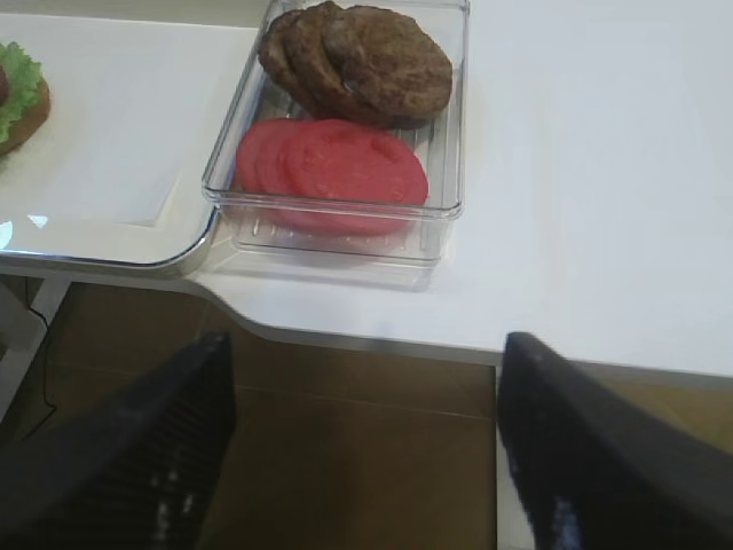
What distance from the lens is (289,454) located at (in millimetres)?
1094

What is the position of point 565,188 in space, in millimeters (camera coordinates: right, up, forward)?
(122, 43, 349)

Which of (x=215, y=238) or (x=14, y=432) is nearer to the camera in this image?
(x=215, y=238)

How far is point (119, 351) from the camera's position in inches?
47.19

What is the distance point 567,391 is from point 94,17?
1.617 feet

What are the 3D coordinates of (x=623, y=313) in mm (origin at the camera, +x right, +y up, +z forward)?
(135, -30, 299)

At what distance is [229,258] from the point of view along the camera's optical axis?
0.319 meters

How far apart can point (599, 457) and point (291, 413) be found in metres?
1.121

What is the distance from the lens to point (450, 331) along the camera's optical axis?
29.3cm

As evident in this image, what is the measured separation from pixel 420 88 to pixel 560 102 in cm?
11.1

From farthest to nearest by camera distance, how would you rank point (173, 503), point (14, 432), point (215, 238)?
1. point (14, 432)
2. point (215, 238)
3. point (173, 503)

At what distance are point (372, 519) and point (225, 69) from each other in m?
0.873

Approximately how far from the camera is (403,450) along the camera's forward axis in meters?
1.094

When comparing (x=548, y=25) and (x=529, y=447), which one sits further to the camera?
(x=548, y=25)

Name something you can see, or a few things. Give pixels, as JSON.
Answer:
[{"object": "clear container", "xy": [452, 138]}]

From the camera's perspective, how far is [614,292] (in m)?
0.306

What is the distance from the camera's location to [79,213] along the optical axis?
0.338m

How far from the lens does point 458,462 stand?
108.1 cm
